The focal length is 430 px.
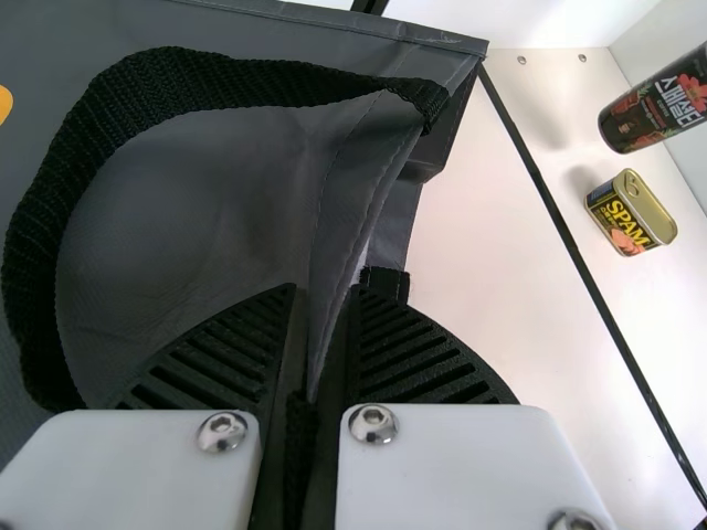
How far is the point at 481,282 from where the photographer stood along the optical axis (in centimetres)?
42.8

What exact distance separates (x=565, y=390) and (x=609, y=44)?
0.566 m

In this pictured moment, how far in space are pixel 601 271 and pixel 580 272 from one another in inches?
1.41

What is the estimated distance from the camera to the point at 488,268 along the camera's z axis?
17.21 inches

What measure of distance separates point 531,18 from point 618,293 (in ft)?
1.165

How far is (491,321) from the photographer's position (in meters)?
0.417

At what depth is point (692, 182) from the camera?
0.631 m

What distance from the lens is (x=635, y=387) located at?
18.13 inches

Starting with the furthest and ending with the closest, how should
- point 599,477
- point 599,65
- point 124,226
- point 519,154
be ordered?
point 599,65 > point 519,154 > point 599,477 > point 124,226

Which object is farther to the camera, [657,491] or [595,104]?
[595,104]

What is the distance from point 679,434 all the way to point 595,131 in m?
0.388

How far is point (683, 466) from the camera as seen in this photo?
17.69 inches

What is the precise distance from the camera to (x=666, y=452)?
0.447 metres

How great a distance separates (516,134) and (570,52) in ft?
0.743

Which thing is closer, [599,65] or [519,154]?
[519,154]

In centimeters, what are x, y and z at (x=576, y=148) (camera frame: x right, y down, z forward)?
(29.2, -14.4, 56.0)

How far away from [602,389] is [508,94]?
1.197ft

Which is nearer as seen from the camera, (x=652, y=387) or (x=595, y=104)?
(x=652, y=387)

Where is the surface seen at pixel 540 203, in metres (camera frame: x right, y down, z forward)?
(0.217, -0.063, 0.498)

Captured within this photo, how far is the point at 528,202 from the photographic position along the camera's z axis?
0.490 metres

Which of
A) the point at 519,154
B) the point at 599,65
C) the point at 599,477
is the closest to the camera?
the point at 599,477

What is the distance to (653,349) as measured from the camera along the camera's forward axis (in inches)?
19.39

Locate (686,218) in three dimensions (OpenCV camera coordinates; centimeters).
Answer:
(47.6, -5.8, 60.9)
